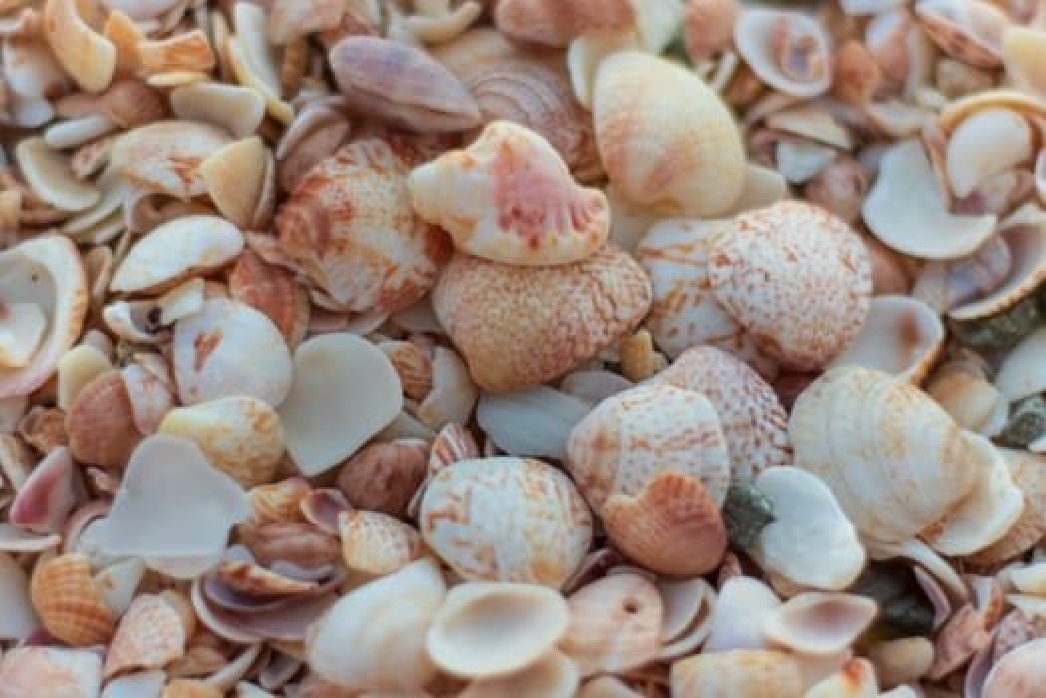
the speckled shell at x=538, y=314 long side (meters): 0.022
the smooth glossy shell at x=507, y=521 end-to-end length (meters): 0.017
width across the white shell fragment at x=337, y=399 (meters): 0.011
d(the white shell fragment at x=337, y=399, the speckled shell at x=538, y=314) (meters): 0.024
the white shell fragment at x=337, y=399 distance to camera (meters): 0.211
